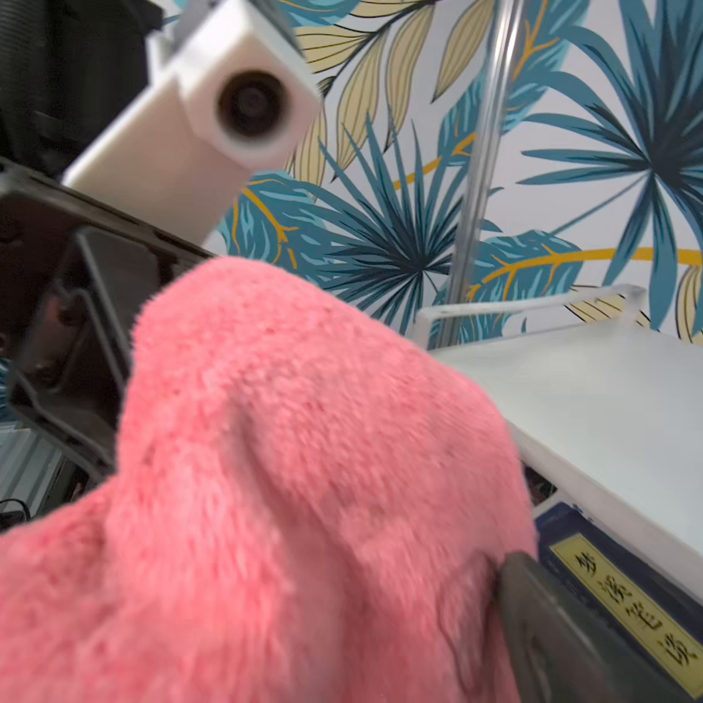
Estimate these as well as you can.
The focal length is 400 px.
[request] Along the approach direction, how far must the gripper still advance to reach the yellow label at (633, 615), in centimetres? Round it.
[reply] 9 cm
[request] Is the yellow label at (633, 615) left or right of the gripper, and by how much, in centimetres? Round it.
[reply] right by 18 cm
